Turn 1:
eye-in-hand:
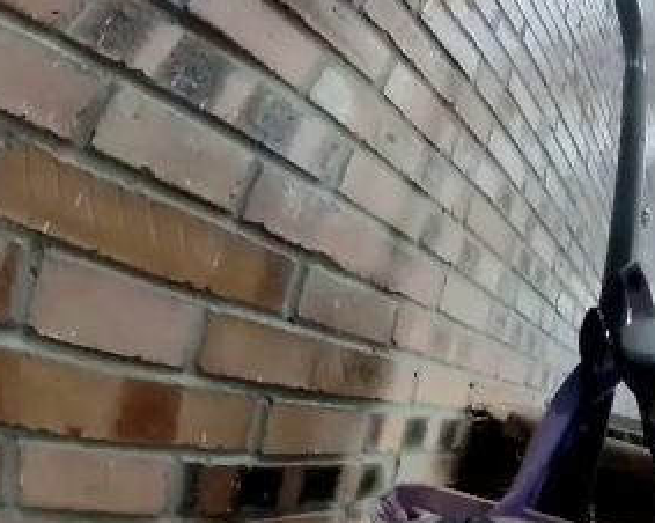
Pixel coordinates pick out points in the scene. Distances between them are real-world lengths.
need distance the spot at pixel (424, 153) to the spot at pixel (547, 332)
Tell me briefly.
47.6 cm

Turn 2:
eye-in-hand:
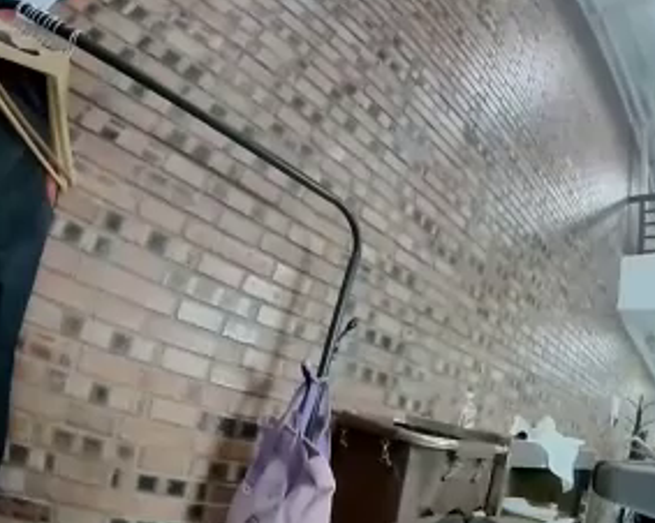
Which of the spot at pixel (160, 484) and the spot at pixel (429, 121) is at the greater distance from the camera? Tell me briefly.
The spot at pixel (429, 121) is the farther one.

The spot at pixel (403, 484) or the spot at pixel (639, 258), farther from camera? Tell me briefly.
I think the spot at pixel (639, 258).

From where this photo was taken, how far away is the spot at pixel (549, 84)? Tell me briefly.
Approximately 218.6 cm.

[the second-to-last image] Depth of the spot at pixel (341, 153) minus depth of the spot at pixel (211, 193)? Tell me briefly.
I'd say 5.9 cm.

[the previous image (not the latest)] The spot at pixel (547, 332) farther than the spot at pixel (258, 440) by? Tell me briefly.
31.2 cm.

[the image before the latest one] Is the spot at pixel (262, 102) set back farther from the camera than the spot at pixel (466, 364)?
no

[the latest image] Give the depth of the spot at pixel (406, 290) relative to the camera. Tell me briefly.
Depth: 127.8 cm.

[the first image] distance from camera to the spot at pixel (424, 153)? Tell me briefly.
Somewhere near 40.8 cm.

